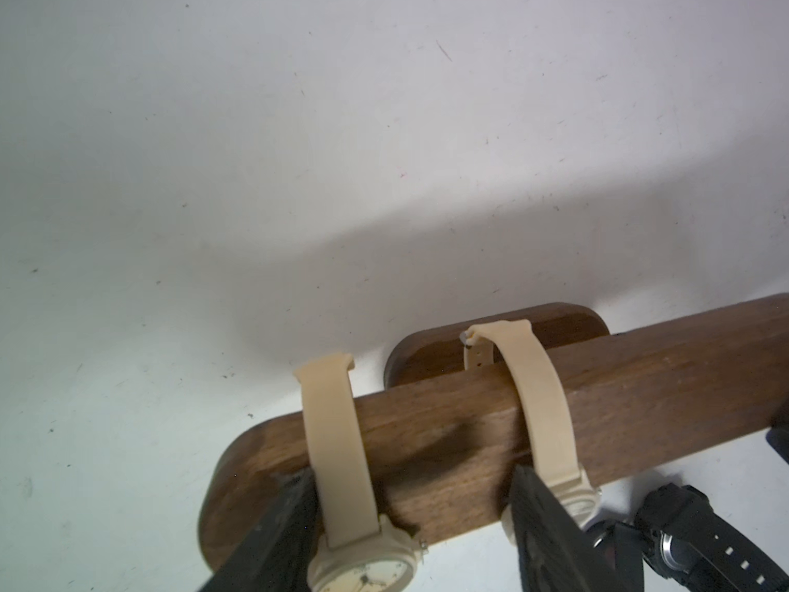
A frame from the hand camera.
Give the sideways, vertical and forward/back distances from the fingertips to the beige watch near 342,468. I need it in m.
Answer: Left 0.019 metres / up 0.011 metres / back 0.003 metres
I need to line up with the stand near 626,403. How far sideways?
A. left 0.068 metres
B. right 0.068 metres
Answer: B
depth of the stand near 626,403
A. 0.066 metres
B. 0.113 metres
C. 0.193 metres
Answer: B
